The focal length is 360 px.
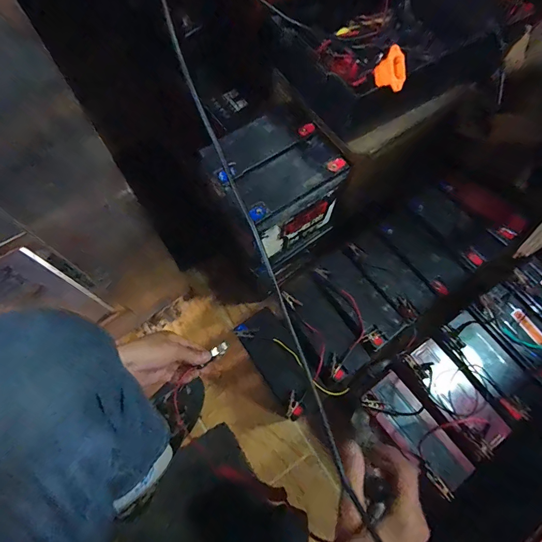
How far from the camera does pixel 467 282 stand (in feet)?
2.098

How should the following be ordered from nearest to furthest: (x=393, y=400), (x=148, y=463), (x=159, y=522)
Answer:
(x=148, y=463) < (x=393, y=400) < (x=159, y=522)

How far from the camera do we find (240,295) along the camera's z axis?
2.819ft

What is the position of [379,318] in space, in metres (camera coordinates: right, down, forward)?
(0.185, 0.081, 0.604)

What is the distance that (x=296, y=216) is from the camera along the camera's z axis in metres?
0.546

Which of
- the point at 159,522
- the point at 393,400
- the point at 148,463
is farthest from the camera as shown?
the point at 159,522

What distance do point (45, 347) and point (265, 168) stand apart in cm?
36.4

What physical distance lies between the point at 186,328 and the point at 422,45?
27.18 inches

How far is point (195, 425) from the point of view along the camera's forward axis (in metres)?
0.696

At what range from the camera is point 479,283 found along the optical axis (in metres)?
0.631

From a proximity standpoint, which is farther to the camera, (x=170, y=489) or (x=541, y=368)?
(x=170, y=489)

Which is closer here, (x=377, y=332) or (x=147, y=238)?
(x=377, y=332)

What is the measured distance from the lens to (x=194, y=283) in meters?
0.810

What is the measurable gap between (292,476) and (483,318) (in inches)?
17.67

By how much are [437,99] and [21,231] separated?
0.594m

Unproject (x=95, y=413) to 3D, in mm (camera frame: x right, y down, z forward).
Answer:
(-135, 109, 273)

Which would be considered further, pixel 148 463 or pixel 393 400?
pixel 393 400

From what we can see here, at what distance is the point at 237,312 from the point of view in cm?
79.7

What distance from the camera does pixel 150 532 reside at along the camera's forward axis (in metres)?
0.663

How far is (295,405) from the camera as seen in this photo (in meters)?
0.558

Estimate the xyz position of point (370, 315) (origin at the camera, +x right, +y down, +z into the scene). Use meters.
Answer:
(0.171, 0.076, 0.609)

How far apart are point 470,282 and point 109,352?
60.0 cm

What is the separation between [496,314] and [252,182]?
0.474 metres
